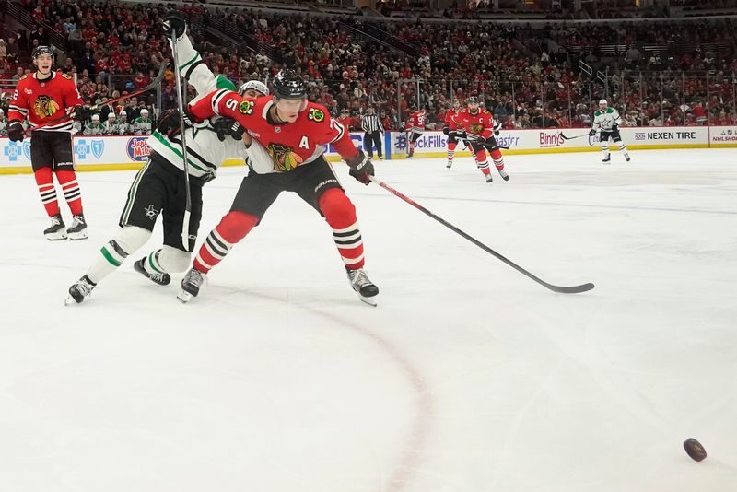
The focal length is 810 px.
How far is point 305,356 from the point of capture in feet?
8.95

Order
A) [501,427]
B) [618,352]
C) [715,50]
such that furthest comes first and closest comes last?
1. [715,50]
2. [618,352]
3. [501,427]

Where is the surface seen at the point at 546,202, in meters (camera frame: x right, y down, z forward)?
(1.72, -0.42, 7.83)

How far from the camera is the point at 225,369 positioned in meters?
2.59

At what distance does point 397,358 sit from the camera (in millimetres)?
2686

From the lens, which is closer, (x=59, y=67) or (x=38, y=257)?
(x=38, y=257)

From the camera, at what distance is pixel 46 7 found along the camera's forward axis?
702 inches

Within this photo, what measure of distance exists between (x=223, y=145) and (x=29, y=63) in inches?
525

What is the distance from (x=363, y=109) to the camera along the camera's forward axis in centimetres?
1808

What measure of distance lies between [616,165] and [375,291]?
11195mm

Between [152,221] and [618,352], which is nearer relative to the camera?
[618,352]

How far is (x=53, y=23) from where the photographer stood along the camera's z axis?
17.7 meters

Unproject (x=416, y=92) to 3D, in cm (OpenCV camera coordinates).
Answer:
(112, -356, 1881)

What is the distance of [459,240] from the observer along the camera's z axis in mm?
5441

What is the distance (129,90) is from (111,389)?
12.9 meters

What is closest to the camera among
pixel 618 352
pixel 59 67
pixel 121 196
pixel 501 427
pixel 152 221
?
pixel 501 427

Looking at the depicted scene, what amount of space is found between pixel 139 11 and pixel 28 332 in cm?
1790

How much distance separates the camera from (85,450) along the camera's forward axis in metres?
1.91

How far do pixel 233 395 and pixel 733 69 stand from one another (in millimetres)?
27791

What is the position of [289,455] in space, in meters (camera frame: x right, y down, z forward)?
(-0.18, 0.49, 1.88)

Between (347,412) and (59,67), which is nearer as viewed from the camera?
(347,412)

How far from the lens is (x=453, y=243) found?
5.30 metres

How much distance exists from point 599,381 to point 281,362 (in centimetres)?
100
